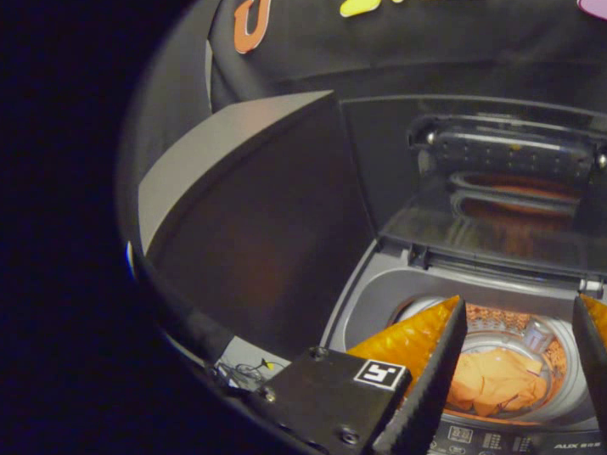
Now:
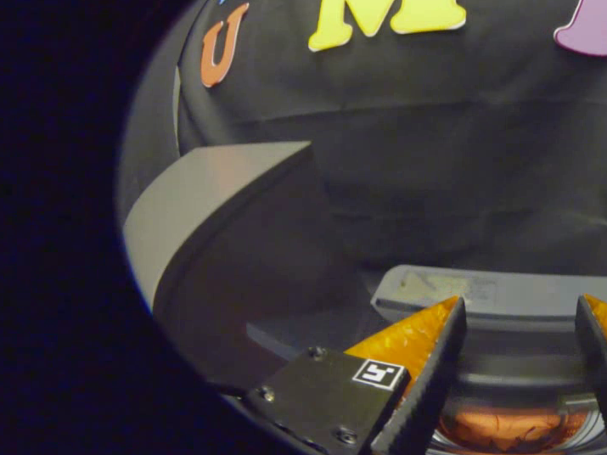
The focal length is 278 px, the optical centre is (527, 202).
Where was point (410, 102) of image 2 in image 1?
[436, 61]
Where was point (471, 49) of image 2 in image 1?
[495, 13]
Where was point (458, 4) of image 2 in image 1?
out of view
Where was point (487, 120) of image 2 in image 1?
[511, 79]
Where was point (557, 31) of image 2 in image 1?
out of view
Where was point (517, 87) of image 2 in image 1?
[541, 48]
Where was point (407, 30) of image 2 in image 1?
out of view
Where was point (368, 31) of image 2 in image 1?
out of view
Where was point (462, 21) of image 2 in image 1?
out of view
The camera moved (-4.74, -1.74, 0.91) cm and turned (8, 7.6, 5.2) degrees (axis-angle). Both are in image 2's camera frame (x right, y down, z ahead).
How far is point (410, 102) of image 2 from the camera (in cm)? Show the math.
Match in image 1: (436, 61)
Lens distortion: too large to triangulate
Depth ≈ 48.5 cm
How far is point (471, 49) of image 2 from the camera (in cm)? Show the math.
Match in image 1: (495, 13)
Lens distortion: too large to triangulate
Depth ≈ 43.8 cm
